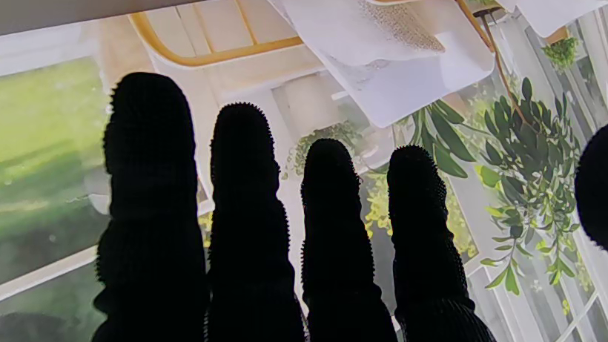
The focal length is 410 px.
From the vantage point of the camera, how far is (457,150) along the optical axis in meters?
0.582

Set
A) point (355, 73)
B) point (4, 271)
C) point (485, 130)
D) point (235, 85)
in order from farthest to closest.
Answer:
point (485, 130)
point (355, 73)
point (235, 85)
point (4, 271)

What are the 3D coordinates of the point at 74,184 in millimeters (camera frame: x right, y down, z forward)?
(-212, 11, 386)

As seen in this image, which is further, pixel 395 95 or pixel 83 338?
pixel 395 95

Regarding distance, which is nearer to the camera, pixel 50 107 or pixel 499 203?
pixel 50 107

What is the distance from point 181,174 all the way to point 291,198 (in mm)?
380

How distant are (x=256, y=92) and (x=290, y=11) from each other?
0.401ft

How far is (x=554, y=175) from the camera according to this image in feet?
2.246

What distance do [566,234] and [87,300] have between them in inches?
26.94

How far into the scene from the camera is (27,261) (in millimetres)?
371

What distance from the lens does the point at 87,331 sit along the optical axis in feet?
1.274

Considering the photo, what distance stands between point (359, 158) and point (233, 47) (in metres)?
0.205

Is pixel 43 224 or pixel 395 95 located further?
pixel 395 95

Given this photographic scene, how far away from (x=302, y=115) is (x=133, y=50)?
198mm

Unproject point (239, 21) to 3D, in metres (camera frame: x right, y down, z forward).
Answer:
(-0.075, -0.177, 0.471)

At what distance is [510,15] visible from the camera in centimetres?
74.7

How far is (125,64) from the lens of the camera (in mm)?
413

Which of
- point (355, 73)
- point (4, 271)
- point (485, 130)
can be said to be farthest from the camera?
point (485, 130)

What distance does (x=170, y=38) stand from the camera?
17.06 inches

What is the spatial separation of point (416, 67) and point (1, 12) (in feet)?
1.577

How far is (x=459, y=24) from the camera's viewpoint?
65.6cm

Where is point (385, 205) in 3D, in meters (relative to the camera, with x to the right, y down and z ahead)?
(0.109, 0.045, 0.535)

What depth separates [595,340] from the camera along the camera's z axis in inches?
25.44
